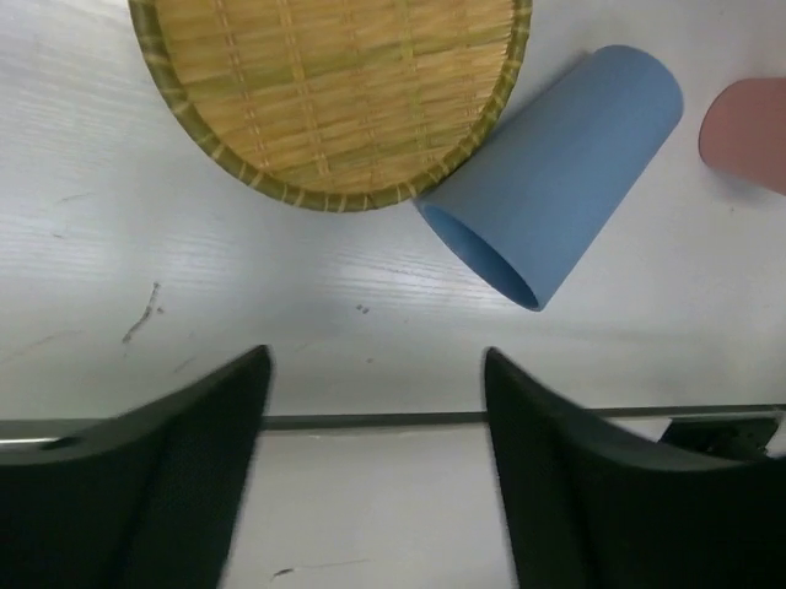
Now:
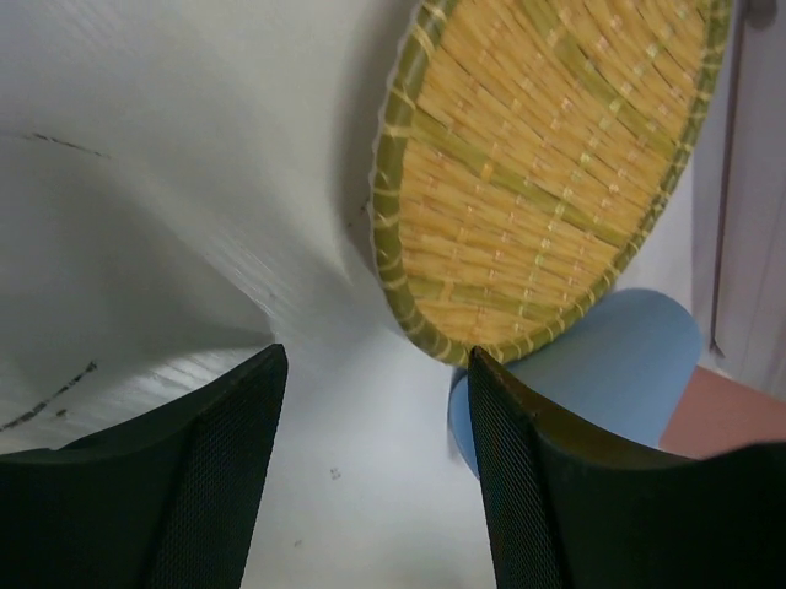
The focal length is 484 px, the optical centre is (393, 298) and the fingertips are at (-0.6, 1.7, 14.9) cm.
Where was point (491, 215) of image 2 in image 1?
[333, 95]
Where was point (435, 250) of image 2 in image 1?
[288, 145]
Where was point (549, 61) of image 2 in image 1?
out of view
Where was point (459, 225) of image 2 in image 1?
[301, 119]
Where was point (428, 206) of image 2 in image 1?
[255, 125]
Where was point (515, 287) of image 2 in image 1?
[402, 131]
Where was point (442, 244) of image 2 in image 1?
[293, 139]
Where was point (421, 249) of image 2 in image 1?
[272, 152]
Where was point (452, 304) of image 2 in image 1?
[336, 171]
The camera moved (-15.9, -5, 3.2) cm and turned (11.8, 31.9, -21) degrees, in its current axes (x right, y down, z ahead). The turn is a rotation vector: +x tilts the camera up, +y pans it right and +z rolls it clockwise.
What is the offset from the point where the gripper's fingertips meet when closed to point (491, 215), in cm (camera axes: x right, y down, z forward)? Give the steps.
Same point in image 1: (333, 95)
Lens distortion: small
Without the rotation = (333, 95) rotated by (-11.8, -31.9, 21) degrees = (107, 113)
Shift in x = 107 - 491 = -384 px
Pixels from centre = 107 - 393 = -286 px
Depth = (focal length × move right - pixels from centre × move ahead) / shift = (484 × (-15.9) - (-286) × 3.2) / (-384) = (-7695.6 - (-915.2)) / (-384) = -6780.4 / (-384) = 17.7 cm
Right of the camera = (x - centre x) × depth / focal length = (491 - 393) × 17.7 / 484 = 3.6 cm
Down from the camera = (y - centre y) × depth / focal length = (215 - 298) × 17.7 / 484 = -3.0 cm
From the fingertips = (right, down, depth) - fingertips = (3.6, -3.0, 17.7) - (-0.6, 1.7, 14.9) = (4.2, -4.7, 2.8) cm
If I closed now, would that point be between the fingertips? no
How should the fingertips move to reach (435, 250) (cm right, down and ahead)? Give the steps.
Same point in image 1: (288, 145)
Lens distortion: small
Without the rotation = (288, 145) rotated by (-11.8, -31.9, 21) degrees = (20, 131)
Shift in x = 20 - 435 = -415 px
Pixels from centre = 20 - 393 = -373 px
Depth = (focal length × move right - pixels from centre × move ahead) / shift = (484 × (-15.9) - (-373) × 3.2) / (-415) = (-7695.6 - (-1193.6)) / (-415) = -6502 / (-415) = 15.7 cm
Right of the camera = (x - centre x) × depth / focal length = (435 - 393) × 15.7 / 484 = 1.4 cm
Down from the camera = (y - centre y) × depth / focal length = (250 - 298) × 15.7 / 484 = -1.6 cm
From the fingertips = (right, down, depth) - fingertips = (1.4, -1.6, 15.7) - (-0.6, 1.7, 14.9) = (2.0, -3.3, 0.8) cm
If I closed now, would that point be between the fingertips? no
